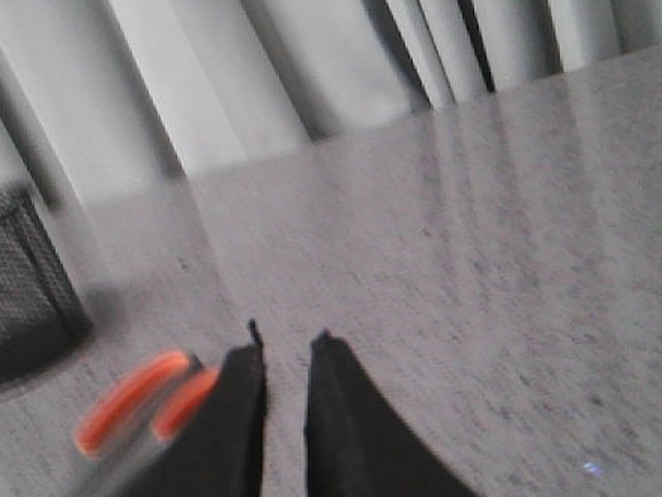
With the surface at (454, 406) set to zero depth, the surface at (233, 57) sits at 37.4 centimeters.
The surface at (626, 365) lies at roughly 26.6 centimeters from the camera.
The surface at (563, 431) lies at roughly 24.7 centimeters from the camera.
Looking at the surface at (335, 449) and the surface at (47, 192), what sits nearer the lens is the surface at (335, 449).
Measured from the camera, the surface at (159, 177) is 72.3 centimeters away.
A straight line from the surface at (335, 449) to the surface at (233, 57) would be 59.7 centimeters long.
